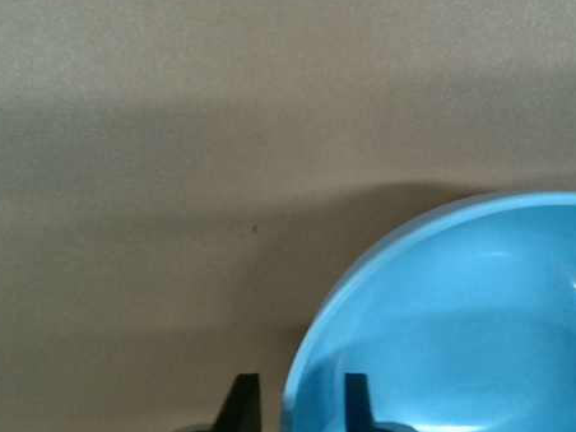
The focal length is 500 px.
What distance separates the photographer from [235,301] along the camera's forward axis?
0.596 feet

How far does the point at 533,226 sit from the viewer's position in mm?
153

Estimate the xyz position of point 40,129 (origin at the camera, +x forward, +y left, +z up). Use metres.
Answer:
(0.169, 0.081, 0.028)

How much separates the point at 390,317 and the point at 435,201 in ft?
0.144

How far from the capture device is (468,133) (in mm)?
160

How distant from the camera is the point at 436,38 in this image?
15.3 centimetres

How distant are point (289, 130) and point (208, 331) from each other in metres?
0.080

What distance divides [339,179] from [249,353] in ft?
0.244

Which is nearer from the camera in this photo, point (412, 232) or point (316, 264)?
point (412, 232)

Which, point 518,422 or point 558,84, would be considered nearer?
point 558,84

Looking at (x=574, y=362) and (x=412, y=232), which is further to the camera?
(x=574, y=362)

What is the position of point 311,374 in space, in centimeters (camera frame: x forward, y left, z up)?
(14.4, -0.7, -4.6)

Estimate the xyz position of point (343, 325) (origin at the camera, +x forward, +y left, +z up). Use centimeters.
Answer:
(16.6, -1.9, -3.7)

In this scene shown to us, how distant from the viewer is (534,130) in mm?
158

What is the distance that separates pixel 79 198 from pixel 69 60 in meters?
0.045

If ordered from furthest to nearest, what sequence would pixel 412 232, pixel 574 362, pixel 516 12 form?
pixel 574 362 > pixel 516 12 > pixel 412 232

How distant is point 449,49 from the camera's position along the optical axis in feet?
0.504

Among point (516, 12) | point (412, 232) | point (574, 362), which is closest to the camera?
point (412, 232)

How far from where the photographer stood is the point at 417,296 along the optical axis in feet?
0.562

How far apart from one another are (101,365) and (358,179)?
0.392ft

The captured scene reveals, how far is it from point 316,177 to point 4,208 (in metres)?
0.108

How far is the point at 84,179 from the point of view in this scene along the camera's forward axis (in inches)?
6.82

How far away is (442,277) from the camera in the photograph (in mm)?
169
